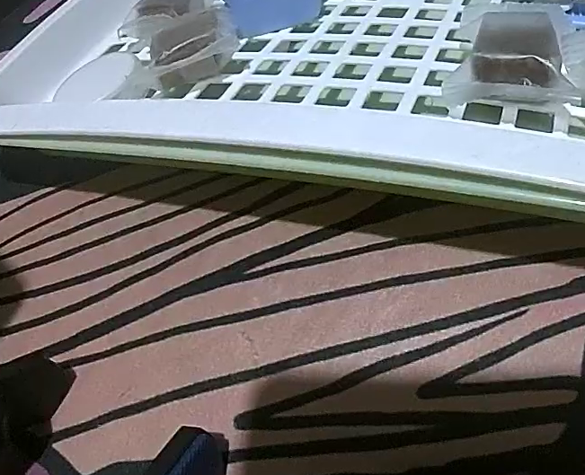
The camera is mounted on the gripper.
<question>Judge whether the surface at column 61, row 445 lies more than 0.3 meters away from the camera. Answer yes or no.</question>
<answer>No.</answer>
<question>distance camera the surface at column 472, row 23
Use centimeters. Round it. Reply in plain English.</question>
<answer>From the viewpoint of this photo, the surface at column 472, row 23 is 16 centimeters away.</answer>
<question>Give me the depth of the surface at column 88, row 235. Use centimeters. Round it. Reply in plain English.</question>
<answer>From the viewpoint of this photo, the surface at column 88, row 235 is 18 centimeters away.</answer>
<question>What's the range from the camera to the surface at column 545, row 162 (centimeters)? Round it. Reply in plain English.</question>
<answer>The camera is separated from the surface at column 545, row 162 by 10 centimeters.</answer>
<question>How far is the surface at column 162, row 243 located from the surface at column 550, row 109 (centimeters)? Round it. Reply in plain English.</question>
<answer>Straight-line distance, the surface at column 162, row 243 to the surface at column 550, row 109: 13 centimeters.</answer>
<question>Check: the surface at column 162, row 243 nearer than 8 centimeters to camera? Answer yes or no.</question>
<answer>No.</answer>
